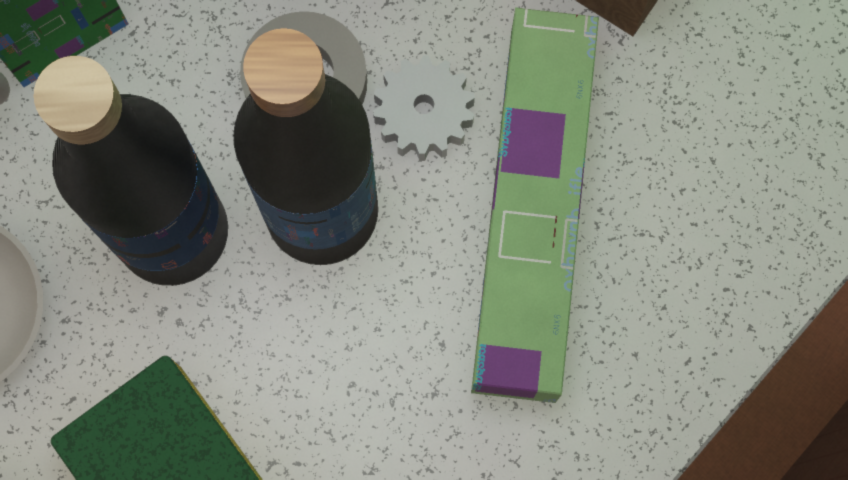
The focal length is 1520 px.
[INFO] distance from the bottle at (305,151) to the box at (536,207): 0.171 m
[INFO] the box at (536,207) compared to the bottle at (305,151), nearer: the bottle
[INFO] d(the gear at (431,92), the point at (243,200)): 0.114 m
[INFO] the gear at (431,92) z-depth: 0.801 m
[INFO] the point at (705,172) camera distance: 0.807 m
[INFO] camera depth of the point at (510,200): 0.764 m
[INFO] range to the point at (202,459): 0.737 m
